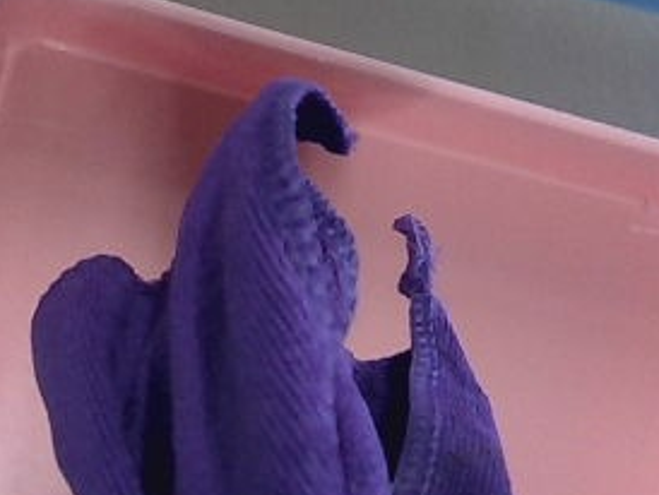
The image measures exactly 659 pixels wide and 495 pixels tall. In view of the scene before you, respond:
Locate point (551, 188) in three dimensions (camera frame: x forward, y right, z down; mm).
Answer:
(437, 84, -23)

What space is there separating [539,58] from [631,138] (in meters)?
0.11

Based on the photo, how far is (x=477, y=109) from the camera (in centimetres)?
32.3

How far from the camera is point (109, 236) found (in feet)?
1.28

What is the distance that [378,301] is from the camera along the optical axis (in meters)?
0.42

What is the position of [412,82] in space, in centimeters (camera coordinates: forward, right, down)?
(31.2, 2.3, -4.6)

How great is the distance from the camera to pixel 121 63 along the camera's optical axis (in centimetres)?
38.3

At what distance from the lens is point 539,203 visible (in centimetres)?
43.6

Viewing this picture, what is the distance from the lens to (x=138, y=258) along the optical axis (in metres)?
0.40

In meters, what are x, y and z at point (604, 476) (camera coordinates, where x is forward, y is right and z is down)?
(0.454, 0.104, 0.087)

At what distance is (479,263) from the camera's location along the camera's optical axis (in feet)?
1.42

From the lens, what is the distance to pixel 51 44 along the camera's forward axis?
375 mm

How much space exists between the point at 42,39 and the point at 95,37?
25 mm

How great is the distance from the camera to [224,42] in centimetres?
30.8
